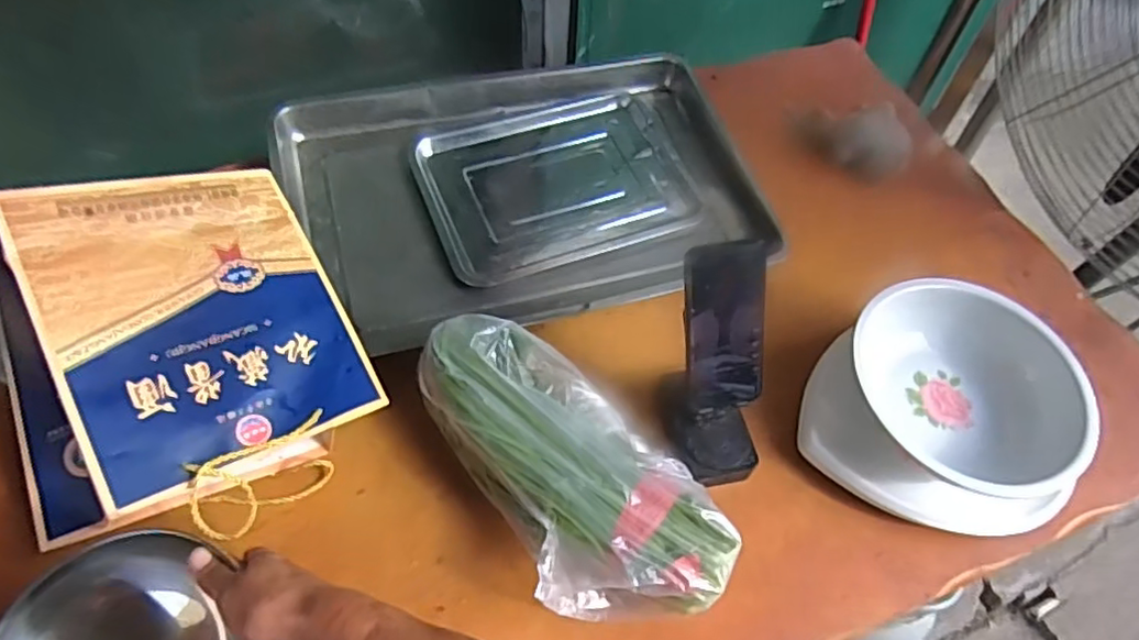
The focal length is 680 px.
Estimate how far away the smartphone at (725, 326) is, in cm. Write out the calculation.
Edge pixels: (725, 242), (725, 406)
Physical size across the view ≈ 15.1 cm
Apparent size = 406 − 242 = 164 px
Distance from the camera = focal length × physical size ÷ apparent size = 680 × 15.1 ÷ 164 = 62.6 cm
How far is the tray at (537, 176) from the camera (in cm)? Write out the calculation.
Edge pixels: (429, 216), (674, 147)
Physical size across the view ≈ 33.7 cm
Apparent size = √((674 − 429)² + (216 − 147)²) = 255 px
Distance from the camera = focal length × physical size ÷ apparent size = 680 × 33.7 ÷ 255 = 89.9 cm
